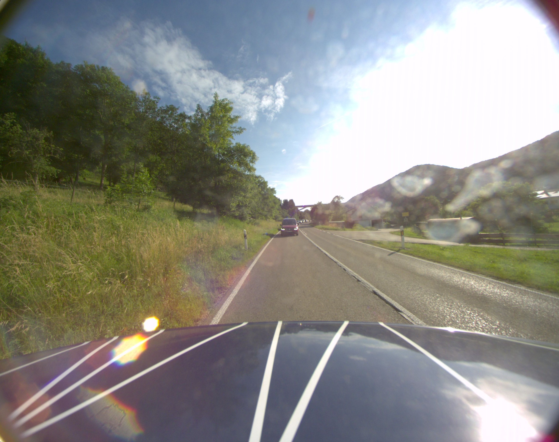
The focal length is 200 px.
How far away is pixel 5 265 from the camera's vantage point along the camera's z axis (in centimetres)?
360

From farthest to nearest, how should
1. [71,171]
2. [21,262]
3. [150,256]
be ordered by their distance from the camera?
1. [71,171]
2. [150,256]
3. [21,262]

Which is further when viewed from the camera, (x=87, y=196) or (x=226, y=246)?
(x=87, y=196)

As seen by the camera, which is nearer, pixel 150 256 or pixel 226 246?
pixel 150 256

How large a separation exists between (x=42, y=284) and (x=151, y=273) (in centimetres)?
181

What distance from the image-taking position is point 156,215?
1047 cm

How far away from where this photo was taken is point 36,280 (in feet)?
11.6

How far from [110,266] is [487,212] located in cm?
5016

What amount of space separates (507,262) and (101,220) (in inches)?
680

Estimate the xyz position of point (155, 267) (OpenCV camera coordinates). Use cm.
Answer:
(-337, 119, 527)

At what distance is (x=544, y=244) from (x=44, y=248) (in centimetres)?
2768

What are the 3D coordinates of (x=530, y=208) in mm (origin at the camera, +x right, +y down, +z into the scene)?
(39835, -2366, 31262)

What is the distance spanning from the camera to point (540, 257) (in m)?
9.46

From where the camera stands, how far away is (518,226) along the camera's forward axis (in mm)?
31744

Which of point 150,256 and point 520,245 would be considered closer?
point 150,256

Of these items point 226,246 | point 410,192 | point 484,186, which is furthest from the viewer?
point 410,192

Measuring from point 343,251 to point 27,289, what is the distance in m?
10.0

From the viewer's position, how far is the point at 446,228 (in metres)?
18.8

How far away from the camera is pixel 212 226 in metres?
16.9

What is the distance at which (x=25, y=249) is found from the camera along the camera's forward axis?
177 inches

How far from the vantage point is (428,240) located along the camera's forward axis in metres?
17.0

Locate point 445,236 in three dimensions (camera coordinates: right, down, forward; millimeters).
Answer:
(15088, 1205, 17936)

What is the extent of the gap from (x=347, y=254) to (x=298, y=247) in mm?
3308
